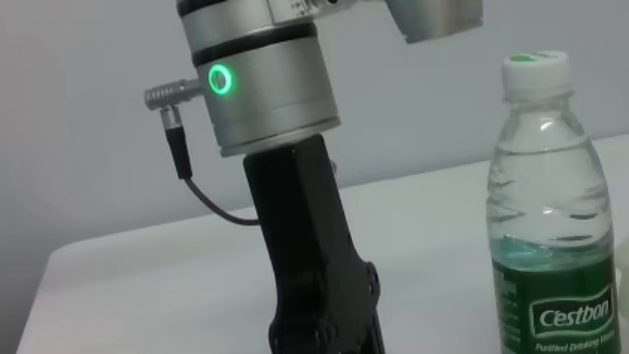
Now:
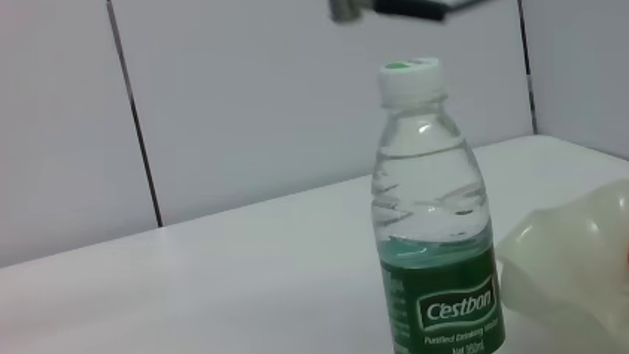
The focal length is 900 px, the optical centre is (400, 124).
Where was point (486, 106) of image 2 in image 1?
[599, 99]
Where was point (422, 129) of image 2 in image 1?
[544, 125]
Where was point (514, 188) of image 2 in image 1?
[627, 187]
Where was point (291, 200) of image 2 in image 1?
[394, 185]
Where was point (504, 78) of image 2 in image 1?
[620, 70]
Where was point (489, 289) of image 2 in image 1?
[607, 298]
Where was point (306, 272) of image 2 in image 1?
[408, 260]
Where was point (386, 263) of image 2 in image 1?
[499, 263]
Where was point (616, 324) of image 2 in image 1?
out of view
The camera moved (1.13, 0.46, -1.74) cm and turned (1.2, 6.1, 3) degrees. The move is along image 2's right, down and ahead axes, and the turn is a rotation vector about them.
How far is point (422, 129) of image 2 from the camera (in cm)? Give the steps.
Match in image 1: (544, 125)
Lens distortion: small
Corrected for the turn = (544, 125) rotated by (-1.2, -6.1, -3) degrees = (447, 139)
Shift in x = 447 - 422 = 25 px
Pixels from centre = 447 - 400 = 47 px
Depth = (focal length · move right - pixels from centre · move ahead) / shift = (900 · 1.13 - 47 · (-1.74)) / 25 = (1017 - (-81.78)) / 25 = 1098.78 / 25 = 44.0 cm
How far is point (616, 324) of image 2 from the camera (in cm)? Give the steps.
Match in image 1: out of view, so can't triangulate
Estimated depth ≈ 52.8 cm
